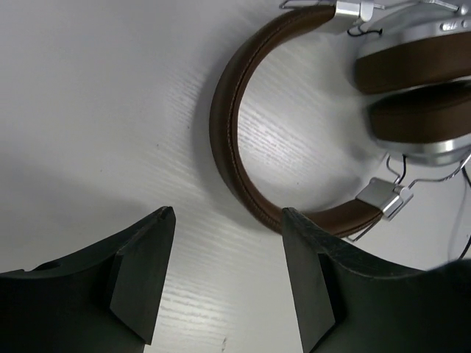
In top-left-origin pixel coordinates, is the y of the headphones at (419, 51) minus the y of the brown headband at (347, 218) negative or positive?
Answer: negative
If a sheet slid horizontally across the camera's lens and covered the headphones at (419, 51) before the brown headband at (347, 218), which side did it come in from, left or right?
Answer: right
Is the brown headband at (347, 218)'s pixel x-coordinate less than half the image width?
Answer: no
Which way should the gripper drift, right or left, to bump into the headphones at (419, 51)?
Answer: right
